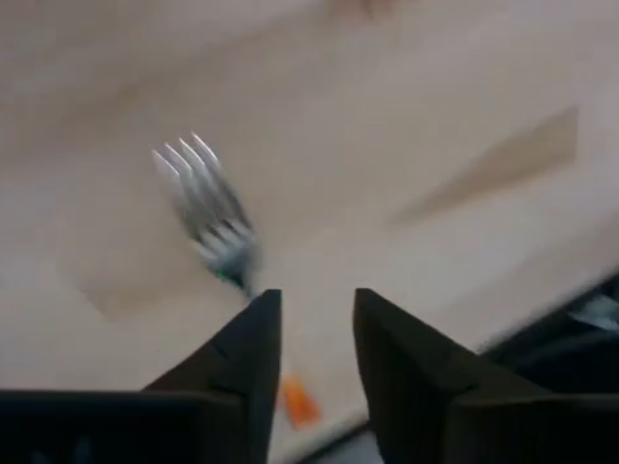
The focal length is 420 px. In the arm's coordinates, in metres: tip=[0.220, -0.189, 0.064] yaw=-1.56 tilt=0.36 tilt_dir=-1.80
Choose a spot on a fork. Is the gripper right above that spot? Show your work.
Fork: at (203, 199)
Spot straight below the gripper: (246, 208)
Gap right in the image ≈ -0.018 m
Gap up in the image ≈ 0.006 m
Image right, in the arm's axes = (cos(yaw), sin(yaw)) = (cos(-1.56), sin(-1.56)) = (0.011, -1.000)
Image up, in the arm's axes = (-sin(yaw), cos(yaw)) = (1.000, 0.011)
Move = gap right * image right + gap up * image up = -0.018 * (0.011, -1.000) + 0.006 * (1.000, 0.011) = (0.006, 0.018) m
Target = tip + move = (0.220, -0.189) + (0.006, 0.018) = (0.226, -0.171) m
Length of the move = sqrt(0.006^2 + 0.018^2) = 0.019 m
Lined up (within 0.02 m)? 0.019 < 0.02, so yes
